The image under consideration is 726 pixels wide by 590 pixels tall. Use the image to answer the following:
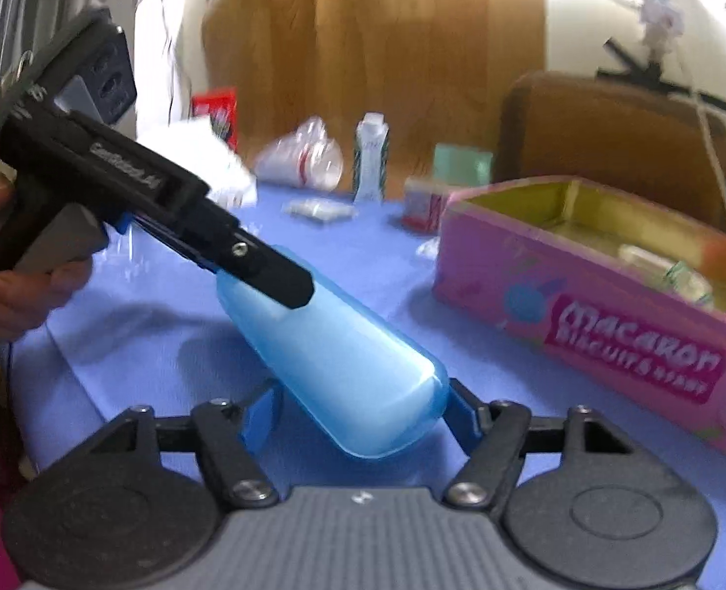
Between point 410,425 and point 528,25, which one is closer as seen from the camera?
point 410,425

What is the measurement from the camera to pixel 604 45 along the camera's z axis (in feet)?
1.079

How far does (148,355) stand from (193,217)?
0.402 feet

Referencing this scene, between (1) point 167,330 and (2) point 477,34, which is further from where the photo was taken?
(2) point 477,34

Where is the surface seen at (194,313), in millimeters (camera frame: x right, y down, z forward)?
(-117, 12, 235)

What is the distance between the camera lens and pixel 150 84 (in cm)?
72.2

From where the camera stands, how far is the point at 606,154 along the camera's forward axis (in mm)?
376

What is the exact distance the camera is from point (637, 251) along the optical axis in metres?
0.290

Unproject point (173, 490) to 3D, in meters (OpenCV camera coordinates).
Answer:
(-0.033, 0.034, 0.051)

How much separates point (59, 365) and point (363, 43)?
0.623 metres

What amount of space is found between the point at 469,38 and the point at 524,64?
92mm

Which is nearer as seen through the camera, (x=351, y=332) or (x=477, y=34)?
(x=351, y=332)

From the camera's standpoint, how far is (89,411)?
0.483ft

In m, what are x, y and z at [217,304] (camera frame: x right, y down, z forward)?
(-0.104, 0.007, 0.246)

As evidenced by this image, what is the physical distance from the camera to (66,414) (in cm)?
14.2

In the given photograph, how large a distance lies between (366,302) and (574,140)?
1.245 ft

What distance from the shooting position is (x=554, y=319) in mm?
187

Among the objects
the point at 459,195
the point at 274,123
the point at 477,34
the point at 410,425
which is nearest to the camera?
the point at 410,425

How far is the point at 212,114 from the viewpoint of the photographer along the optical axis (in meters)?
0.586

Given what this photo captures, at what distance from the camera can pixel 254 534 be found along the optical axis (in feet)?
0.147

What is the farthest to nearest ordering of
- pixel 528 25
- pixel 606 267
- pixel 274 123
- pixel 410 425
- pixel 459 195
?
pixel 274 123 > pixel 528 25 > pixel 459 195 > pixel 606 267 > pixel 410 425

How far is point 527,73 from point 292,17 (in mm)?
457

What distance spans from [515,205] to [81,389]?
1.222ft
